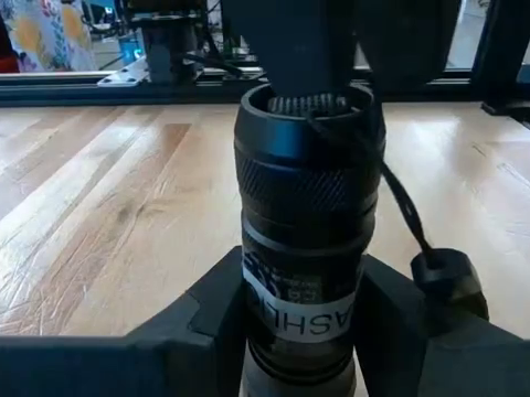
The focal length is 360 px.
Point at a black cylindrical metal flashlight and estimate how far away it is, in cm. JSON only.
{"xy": [308, 183], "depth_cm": 6.4}
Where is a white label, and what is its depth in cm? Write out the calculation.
Location: (300, 323)
Edge pixels: (248, 299), (349, 323)
Size in pixels = sqrt((349 - 248)**2 + (323 - 299)**2) = 104 px
Physical size ~ 2.4 cm
Depth = focal length * physical size / size in pixels = 360 * 2.4 / 104 = 8.3 cm
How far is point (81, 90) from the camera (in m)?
0.449
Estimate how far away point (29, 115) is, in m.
0.433
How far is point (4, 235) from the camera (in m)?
0.234
